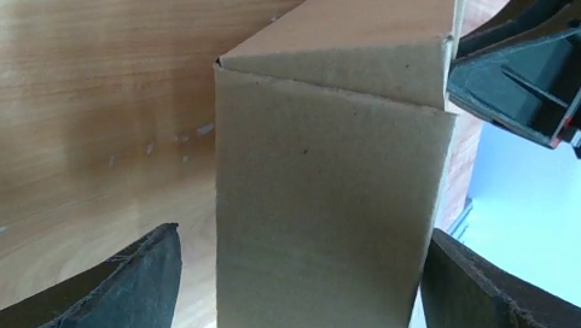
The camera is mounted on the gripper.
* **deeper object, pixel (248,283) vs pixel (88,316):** pixel (248,283)
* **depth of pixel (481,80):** 27.1 cm
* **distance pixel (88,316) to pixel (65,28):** 7.6 cm
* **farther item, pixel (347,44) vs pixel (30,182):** pixel (30,182)
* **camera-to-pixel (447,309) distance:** 11.8 cm
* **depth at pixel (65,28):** 12.9 cm
